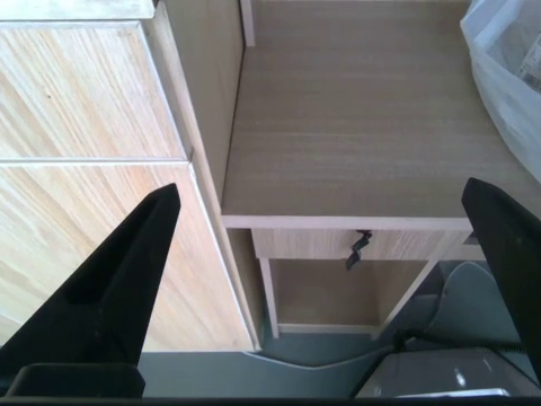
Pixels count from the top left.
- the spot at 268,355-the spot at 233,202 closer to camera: the spot at 233,202
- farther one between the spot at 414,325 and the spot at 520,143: the spot at 414,325
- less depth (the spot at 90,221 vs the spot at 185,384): the spot at 90,221
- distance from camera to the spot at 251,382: 977 mm
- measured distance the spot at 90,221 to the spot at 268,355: 737 mm
